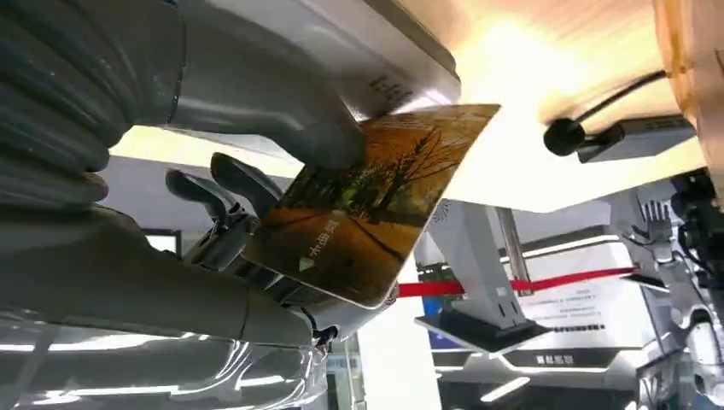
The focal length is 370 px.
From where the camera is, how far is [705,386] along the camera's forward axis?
1.45 m

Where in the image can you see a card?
[368,213]

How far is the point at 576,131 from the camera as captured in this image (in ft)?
0.76

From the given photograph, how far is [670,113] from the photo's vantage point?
25.9cm

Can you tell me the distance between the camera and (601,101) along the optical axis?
0.23 m
